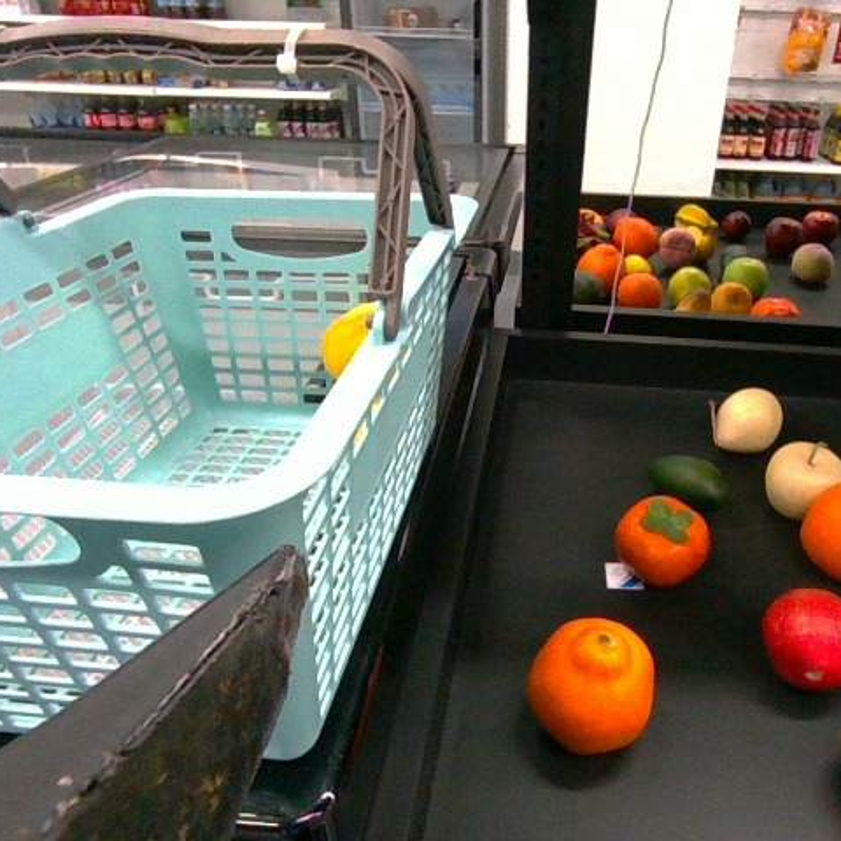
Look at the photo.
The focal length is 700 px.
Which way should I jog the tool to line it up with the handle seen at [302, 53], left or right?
With respect to the fingers, the handle seen at [302, 53] is located on the left.
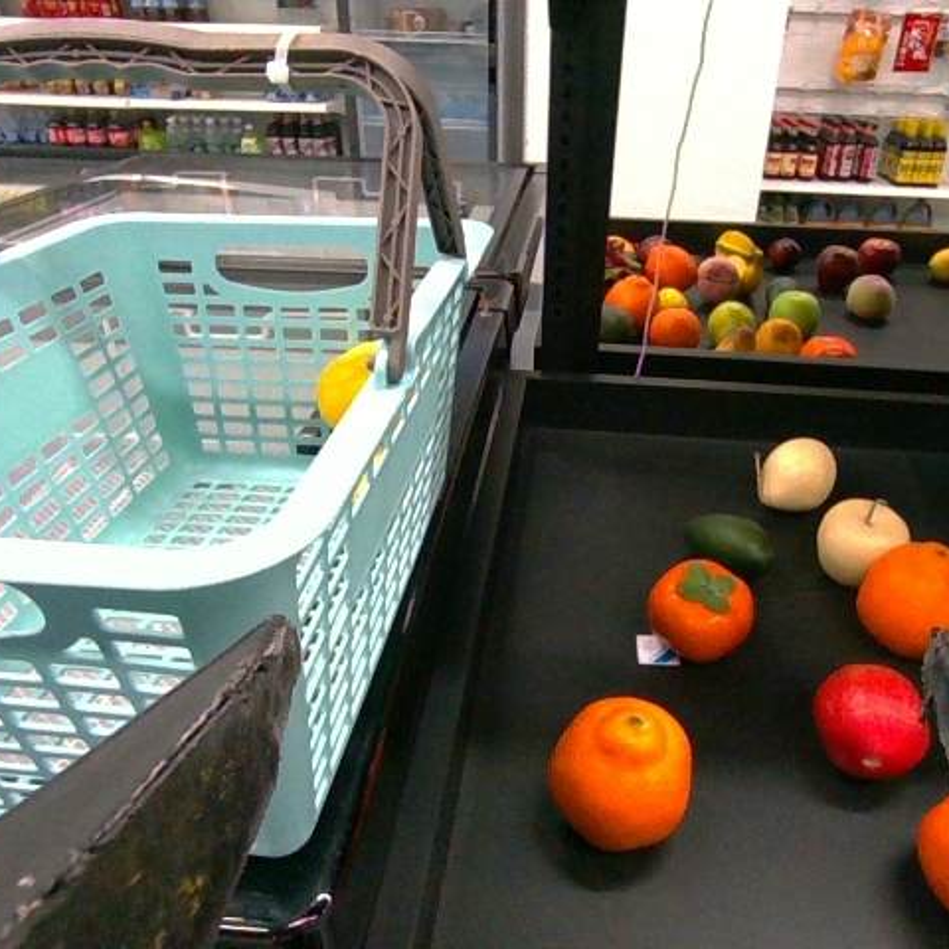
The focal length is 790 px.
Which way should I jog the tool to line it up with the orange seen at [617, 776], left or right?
With respect to the fingers, the orange seen at [617, 776] is located on the right.
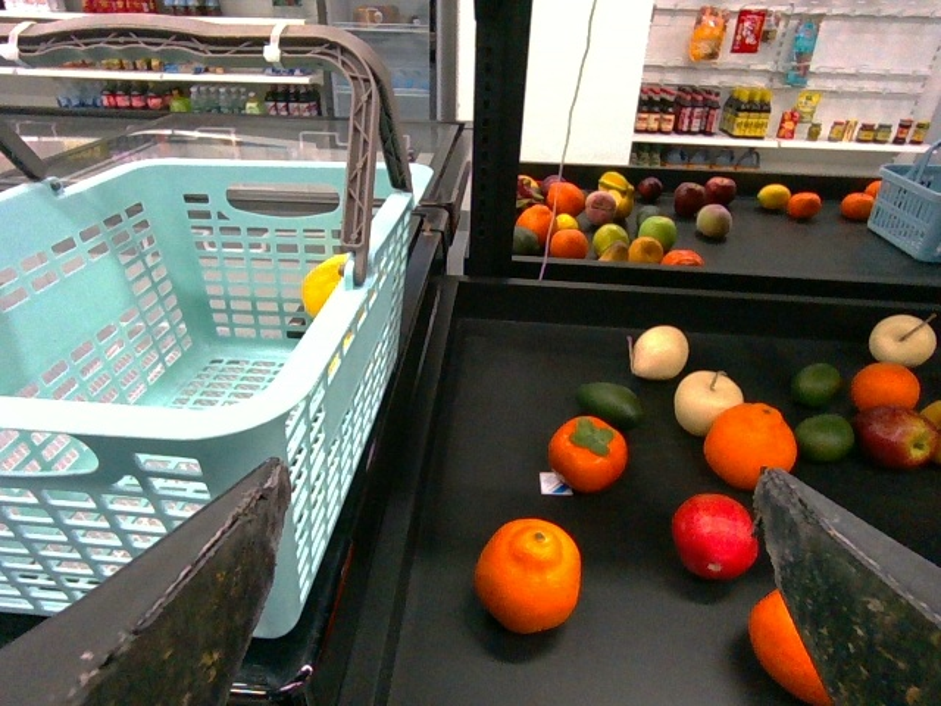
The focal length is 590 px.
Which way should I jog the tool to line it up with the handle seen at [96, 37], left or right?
With respect to the fingers, the handle seen at [96, 37] is located on the left.
